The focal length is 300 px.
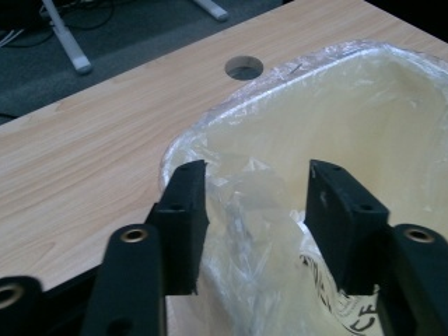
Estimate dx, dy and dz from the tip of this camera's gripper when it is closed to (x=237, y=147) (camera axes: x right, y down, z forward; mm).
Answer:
(-4, -18, 42)

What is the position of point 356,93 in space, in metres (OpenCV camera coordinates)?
(0.078, -0.044, 0.179)

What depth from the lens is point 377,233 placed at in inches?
2.84

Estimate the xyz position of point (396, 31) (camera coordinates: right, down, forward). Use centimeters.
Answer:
(24.5, -19.3, 42.5)

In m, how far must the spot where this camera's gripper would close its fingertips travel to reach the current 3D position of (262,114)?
0.056

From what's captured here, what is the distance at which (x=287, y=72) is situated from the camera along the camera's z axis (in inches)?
6.28

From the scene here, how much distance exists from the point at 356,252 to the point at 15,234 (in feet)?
0.967

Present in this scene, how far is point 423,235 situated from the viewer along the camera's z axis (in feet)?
0.216

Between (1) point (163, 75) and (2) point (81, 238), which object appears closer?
(2) point (81, 238)

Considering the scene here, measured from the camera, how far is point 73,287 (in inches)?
2.55

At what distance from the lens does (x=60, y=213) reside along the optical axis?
280 millimetres

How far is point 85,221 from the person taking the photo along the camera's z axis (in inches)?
10.81

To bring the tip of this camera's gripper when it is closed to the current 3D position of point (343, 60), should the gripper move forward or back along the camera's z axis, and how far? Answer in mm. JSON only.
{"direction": "forward", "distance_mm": 49}

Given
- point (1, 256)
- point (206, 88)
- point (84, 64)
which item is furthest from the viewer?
point (84, 64)

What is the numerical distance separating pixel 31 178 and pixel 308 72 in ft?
0.932

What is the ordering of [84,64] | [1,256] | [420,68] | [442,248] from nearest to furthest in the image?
[442,248], [420,68], [1,256], [84,64]

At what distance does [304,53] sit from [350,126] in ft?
0.803

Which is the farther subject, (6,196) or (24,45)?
(24,45)

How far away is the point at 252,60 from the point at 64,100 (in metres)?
0.239

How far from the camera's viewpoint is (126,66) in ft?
4.655

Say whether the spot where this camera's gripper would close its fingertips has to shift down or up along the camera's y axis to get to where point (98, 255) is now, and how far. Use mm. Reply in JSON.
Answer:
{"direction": "down", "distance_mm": 66}

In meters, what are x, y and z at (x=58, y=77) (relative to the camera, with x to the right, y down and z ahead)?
(-0.758, -0.412, 1.388)

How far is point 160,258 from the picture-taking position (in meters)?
0.064

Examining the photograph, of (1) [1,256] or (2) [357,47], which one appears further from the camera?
(1) [1,256]

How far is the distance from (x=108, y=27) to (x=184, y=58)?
57.55 inches

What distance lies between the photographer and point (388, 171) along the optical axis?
20.1cm

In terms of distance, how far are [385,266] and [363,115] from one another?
0.140 metres
